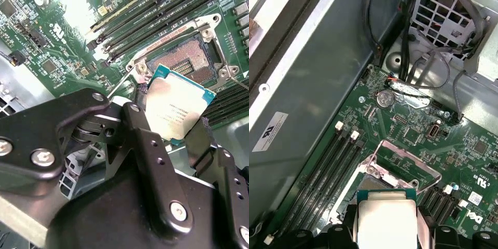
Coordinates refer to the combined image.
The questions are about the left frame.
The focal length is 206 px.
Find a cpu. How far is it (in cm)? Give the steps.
Location: (178, 106)
Edge pixels: (147, 92), (197, 120)
Size in pixels = √((197 - 147)² + (120 - 92)²) = 57 px
Actual size ≈ 4.3 cm
Depth = focal length · actual size / size in pixels = 206 · 4.3 / 57 = 15.5 cm
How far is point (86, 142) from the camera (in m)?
0.105
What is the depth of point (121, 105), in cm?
12.2
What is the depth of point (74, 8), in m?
0.184
